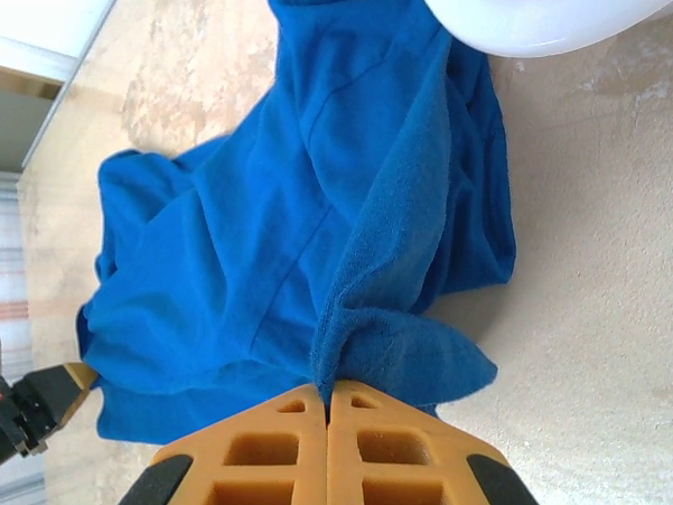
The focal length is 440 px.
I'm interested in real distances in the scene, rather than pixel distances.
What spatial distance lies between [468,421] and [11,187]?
95.2 cm

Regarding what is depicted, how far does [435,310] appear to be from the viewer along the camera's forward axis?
0.234 metres

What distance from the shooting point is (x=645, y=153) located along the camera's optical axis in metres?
0.173

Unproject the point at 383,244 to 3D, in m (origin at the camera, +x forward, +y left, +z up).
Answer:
(0.112, -0.012, 0.002)

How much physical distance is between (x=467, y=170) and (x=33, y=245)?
78.6cm

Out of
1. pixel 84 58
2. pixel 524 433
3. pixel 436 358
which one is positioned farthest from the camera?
pixel 84 58

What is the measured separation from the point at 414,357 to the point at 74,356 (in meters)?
0.632

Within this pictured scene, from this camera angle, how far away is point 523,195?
0.203 meters

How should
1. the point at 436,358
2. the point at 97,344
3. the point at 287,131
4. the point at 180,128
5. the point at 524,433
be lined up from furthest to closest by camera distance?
the point at 97,344 → the point at 180,128 → the point at 287,131 → the point at 524,433 → the point at 436,358

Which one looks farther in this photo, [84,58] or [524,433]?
[84,58]

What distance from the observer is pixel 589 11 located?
0.092 m

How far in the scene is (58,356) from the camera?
645mm

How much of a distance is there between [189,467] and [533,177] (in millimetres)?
188

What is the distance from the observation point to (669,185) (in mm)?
168

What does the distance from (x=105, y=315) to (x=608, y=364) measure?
41.6 cm

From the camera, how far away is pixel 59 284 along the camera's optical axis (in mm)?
640

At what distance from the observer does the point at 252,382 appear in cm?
29.3

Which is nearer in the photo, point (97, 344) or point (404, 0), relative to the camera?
point (404, 0)

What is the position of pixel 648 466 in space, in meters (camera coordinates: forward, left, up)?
(0.173, -0.121, -0.083)

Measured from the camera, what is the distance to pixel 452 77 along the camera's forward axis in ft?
0.660

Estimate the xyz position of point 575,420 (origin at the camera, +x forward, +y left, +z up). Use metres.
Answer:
(0.190, -0.102, -0.072)

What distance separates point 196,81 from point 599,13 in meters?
0.364
